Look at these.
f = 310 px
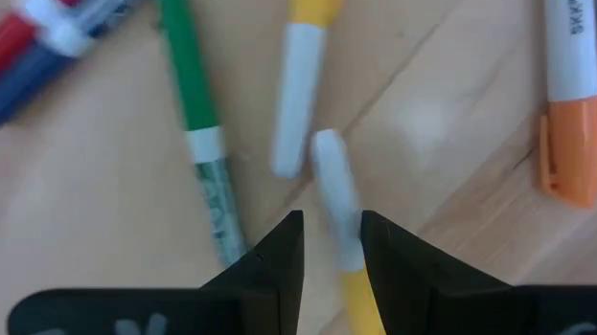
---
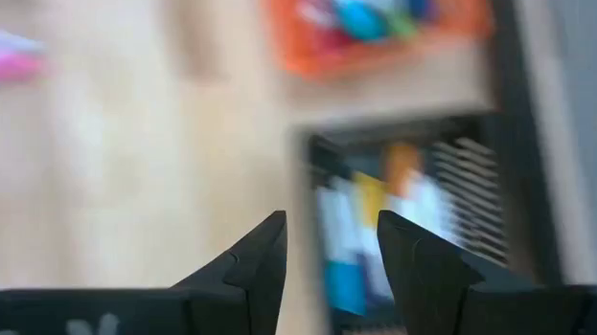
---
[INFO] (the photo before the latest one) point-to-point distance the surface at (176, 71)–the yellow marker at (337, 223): 3.0 inches
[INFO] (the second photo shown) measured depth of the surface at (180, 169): 8.9 inches
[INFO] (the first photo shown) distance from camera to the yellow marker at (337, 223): 4.5 inches
